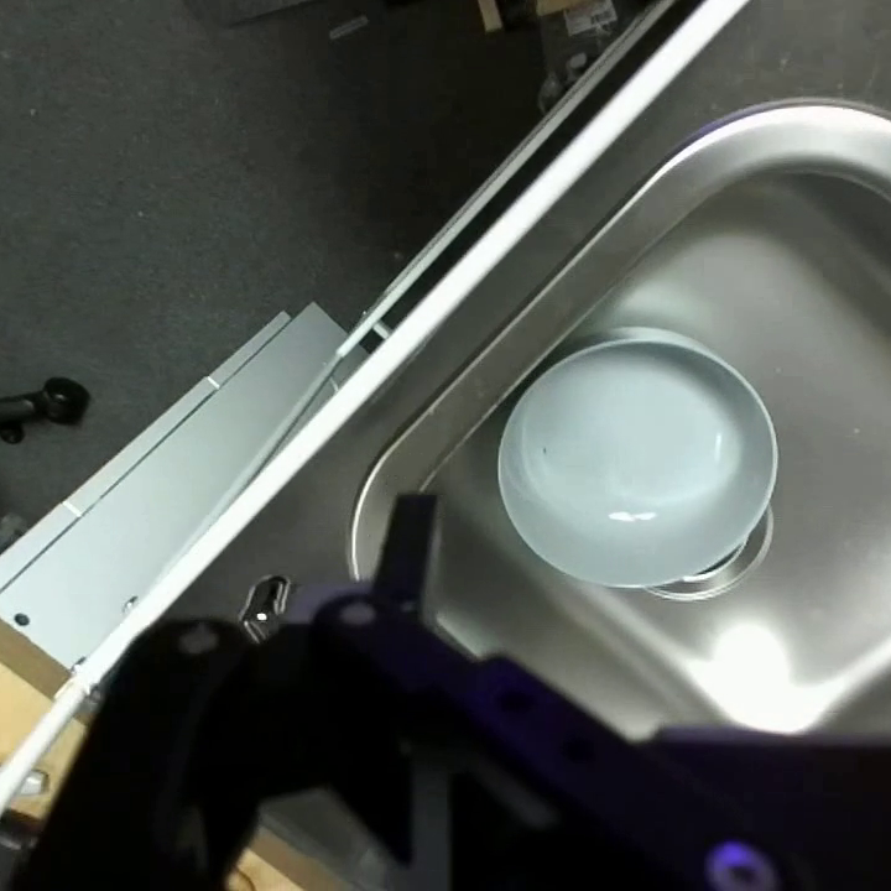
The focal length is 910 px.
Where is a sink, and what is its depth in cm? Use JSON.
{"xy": [881, 333], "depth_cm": 59.7}
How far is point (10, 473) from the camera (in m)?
1.534
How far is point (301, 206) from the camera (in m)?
1.362
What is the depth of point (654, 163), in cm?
43.5
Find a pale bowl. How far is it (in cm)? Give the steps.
Position in the image: (639, 459)
Opposite edges: (564, 572), (711, 353)
Span in the image = sqrt((711 - 564)^2 + (572 - 353)^2) = 264 px
Real span ≈ 17.7 cm
Distance = focal length * real span / span in the image = 910 * 17.7 / 264 = 61.0 cm
